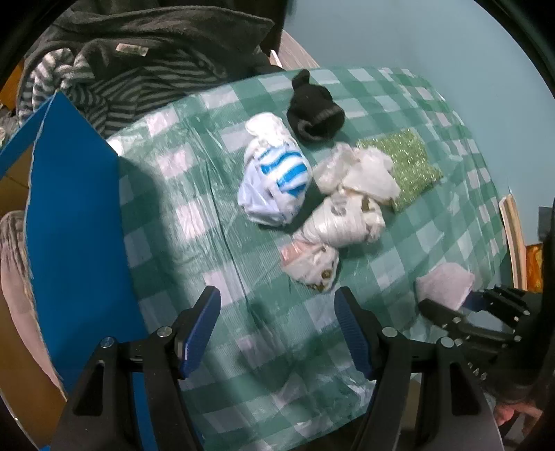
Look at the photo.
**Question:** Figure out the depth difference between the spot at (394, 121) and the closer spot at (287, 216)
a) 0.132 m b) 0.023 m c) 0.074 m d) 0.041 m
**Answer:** c

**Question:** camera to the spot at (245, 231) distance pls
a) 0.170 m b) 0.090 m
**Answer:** a

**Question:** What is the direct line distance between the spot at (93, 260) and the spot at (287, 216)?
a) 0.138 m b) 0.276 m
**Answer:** a

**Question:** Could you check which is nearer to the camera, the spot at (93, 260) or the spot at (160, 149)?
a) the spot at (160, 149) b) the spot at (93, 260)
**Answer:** b

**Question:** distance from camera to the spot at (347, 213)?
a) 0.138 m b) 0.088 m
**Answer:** a

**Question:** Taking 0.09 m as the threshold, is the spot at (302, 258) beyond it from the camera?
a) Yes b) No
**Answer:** a

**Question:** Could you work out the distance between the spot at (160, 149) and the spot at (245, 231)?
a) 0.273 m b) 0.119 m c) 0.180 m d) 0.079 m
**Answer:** b

